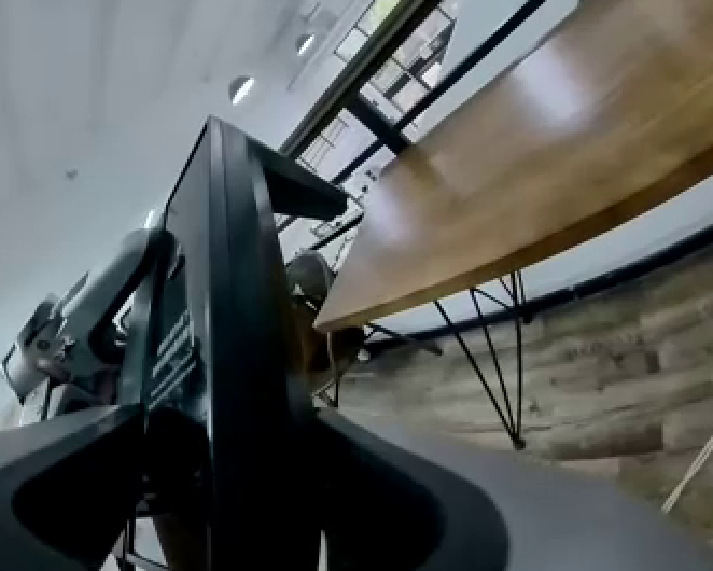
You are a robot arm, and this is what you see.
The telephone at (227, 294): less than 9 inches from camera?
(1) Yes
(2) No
1
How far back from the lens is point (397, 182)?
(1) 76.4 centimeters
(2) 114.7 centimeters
2
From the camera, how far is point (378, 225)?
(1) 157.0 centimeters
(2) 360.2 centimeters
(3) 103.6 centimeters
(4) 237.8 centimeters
3
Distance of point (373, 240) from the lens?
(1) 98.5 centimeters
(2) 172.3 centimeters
1
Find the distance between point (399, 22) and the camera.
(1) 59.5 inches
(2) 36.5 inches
2
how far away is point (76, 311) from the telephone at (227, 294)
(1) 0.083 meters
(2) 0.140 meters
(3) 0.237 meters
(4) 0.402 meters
2
